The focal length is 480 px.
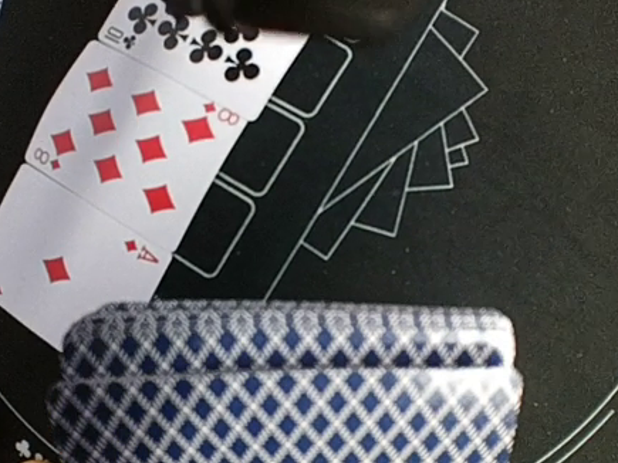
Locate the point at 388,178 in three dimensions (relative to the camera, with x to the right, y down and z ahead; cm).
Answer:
(2.9, -2.0, 17.4)

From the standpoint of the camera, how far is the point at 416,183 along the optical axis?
173 millimetres

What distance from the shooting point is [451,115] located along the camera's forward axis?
174 millimetres

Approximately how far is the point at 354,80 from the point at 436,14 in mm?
46

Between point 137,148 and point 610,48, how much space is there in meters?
0.21

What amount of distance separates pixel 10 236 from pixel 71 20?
102 millimetres

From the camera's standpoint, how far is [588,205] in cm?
16.8

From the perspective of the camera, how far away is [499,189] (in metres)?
0.17

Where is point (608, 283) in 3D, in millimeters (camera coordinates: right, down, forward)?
(121, 20, 166)

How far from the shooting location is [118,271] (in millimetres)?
177

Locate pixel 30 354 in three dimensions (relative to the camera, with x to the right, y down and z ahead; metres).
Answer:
(-0.120, 0.053, 0.178)

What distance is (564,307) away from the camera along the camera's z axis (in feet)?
0.55

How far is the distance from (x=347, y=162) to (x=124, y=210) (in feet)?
0.29

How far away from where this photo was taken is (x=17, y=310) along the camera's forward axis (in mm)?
179

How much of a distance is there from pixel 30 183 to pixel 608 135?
24.5 cm

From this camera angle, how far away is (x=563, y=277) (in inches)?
6.59

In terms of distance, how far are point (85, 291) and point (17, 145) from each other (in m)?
0.07

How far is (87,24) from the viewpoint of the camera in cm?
18.6
